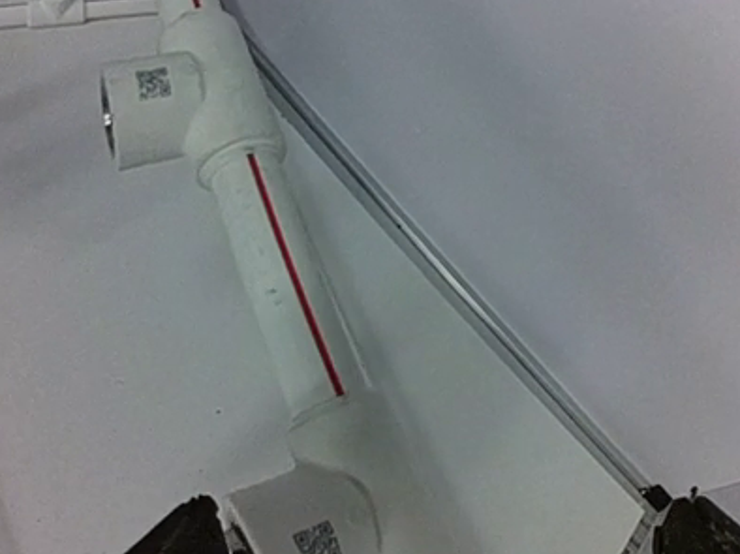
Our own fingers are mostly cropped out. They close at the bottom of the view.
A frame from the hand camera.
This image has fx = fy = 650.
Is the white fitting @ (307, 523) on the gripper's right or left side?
left
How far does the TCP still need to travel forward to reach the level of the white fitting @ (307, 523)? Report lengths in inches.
about 1.6 inches
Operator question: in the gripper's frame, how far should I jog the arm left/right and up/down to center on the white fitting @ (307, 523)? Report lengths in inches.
1.4 inches to the left and 2.0 inches down
